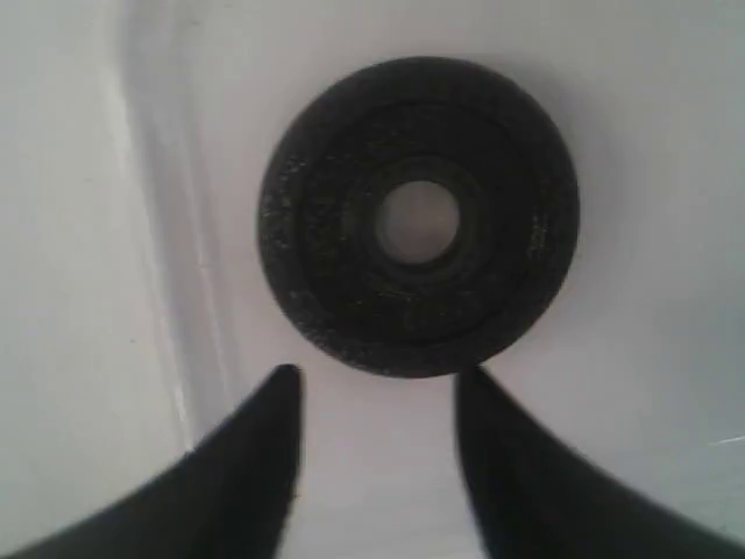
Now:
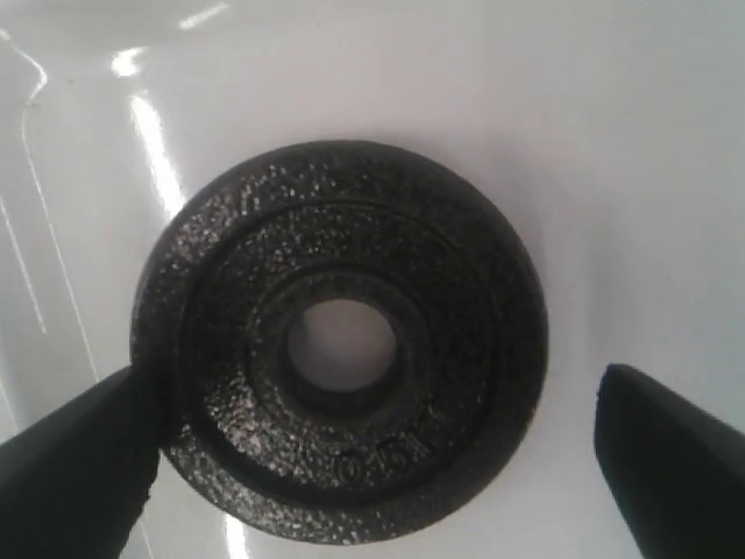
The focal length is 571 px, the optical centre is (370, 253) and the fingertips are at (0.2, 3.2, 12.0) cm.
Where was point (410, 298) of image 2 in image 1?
[477, 182]
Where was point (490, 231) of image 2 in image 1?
[543, 128]
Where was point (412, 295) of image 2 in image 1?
[477, 179]
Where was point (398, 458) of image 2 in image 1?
[456, 311]
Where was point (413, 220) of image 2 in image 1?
[485, 118]
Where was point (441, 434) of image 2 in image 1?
[491, 292]
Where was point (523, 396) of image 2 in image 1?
[558, 264]
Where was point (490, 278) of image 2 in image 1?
[539, 165]
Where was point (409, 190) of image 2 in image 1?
[482, 96]
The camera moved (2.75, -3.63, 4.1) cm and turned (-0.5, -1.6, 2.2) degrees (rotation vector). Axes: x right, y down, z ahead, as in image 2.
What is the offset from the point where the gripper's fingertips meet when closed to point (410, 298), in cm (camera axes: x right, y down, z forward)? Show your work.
Match in image 1: (477, 182)
Lens distortion: small
With the camera's turn undone = (477, 182) rotated by (0.5, 1.6, -2.2) degrees = (491, 172)
Disparity in y = 172 - 298 = -126 px
Pixels from centre = 172 - 253 = -81 px
Depth = (focal length * move down - pixels from centre * move ahead) / disparity = (571 * (-3.63) - (-81) * 4.1) / (-126) = (-2072.73 - (-332.1)) / (-126) = -1740.63 / (-126) = 13.8 cm
Right of the camera = (x - centre x) * depth / focal length = (410 - 370) * 13.8 / 571 = 1.0 cm
Down from the camera = (y - centre y) * depth / focal length = (298 - 253) * 13.8 / 571 = 1.1 cm
Offset = (right, down, depth) - fingertips = (1.0, 1.1, 13.8) - (0.2, 3.2, 12.0) = (0.8, -2.1, 1.8) cm
Between the fingers? no
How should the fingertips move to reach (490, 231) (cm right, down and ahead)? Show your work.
Match in image 1: (543, 128)
Lens distortion: small
With the camera's turn undone = (543, 128) rotated by (0.5, 1.6, -2.2) degrees = (556, 115)
Disparity in y = 115 - 231 = -116 px
Pixels from centre = 115 - 253 = -138 px
Depth = (focal length * move down - pixels from centre * move ahead) / disparity = (571 * (-3.63) - (-138) * 4.1) / (-116) = (-2072.73 - (-565.8)) / (-116) = -1506.93 / (-116) = 13.0 cm
Right of the camera = (x - centre x) * depth / focal length = (490 - 370) * 13.0 / 571 = 2.7 cm
Down from the camera = (y - centre y) * depth / focal length = (231 - 253) * 13.0 / 571 = -0.5 cm
Offset = (right, down, depth) - fingertips = (2.7, -0.5, 13.0) - (0.2, 3.2, 12.0) = (2.5, -3.7, 1.0) cm
Between the fingers? no
